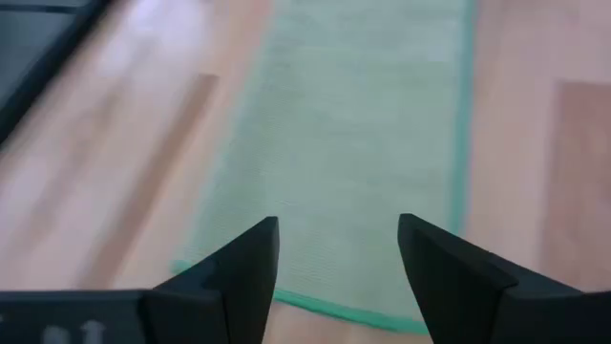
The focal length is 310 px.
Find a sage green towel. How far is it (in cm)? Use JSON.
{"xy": [342, 156], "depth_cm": 22.3}
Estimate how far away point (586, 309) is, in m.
0.040
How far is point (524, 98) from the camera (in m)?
0.205
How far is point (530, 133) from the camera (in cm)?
19.5
